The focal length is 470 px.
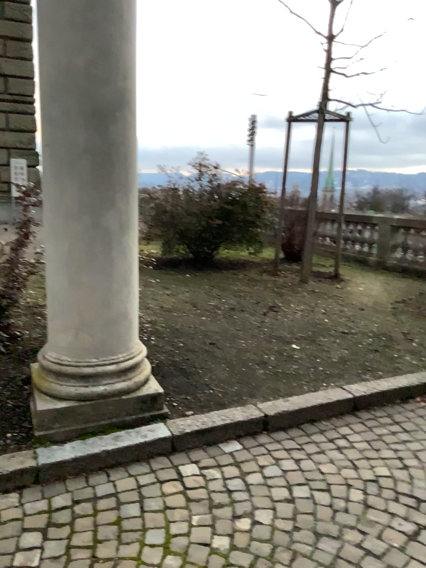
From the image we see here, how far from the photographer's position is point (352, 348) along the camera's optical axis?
3.99 metres

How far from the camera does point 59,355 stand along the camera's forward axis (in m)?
2.65

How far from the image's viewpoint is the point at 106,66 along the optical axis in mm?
2406

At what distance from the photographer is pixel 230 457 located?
2.57 metres

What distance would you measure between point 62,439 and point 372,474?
5.44 ft

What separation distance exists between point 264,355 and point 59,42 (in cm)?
257

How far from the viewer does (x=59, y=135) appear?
95.4 inches

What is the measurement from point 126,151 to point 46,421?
154 centimetres

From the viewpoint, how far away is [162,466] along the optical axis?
247cm

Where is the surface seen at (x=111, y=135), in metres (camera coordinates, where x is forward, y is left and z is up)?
(2.49, 0.54, 0.76)

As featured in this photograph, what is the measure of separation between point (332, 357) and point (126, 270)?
194 cm

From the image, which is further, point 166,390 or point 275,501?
point 166,390

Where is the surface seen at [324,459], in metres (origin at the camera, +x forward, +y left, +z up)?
(2.58, -0.61, -1.00)

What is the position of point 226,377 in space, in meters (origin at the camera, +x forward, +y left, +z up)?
(3.35, -0.10, -0.71)

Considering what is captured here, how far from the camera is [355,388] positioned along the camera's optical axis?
3.20 m

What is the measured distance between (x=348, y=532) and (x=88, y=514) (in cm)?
115

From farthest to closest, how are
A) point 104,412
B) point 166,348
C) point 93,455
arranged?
point 166,348 > point 104,412 > point 93,455

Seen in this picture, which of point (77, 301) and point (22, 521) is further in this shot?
point (77, 301)

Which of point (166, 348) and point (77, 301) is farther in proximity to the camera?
point (166, 348)

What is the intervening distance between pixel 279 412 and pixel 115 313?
1185 millimetres

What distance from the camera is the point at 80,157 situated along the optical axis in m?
2.44

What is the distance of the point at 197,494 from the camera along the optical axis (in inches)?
88.8

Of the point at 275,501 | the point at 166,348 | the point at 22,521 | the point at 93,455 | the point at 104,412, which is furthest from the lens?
the point at 166,348
